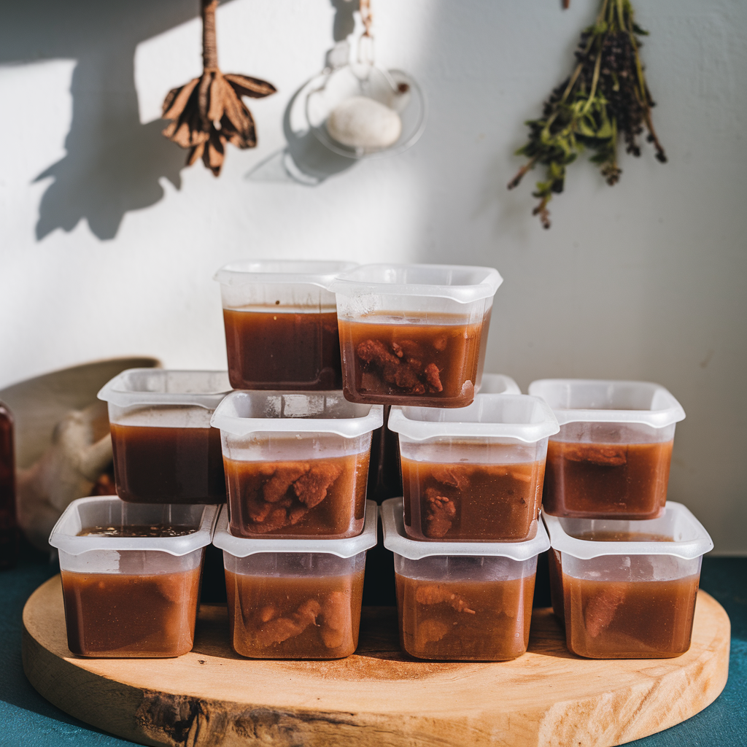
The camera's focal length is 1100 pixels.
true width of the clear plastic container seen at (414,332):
9.6cm
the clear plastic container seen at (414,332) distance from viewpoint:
68.4cm
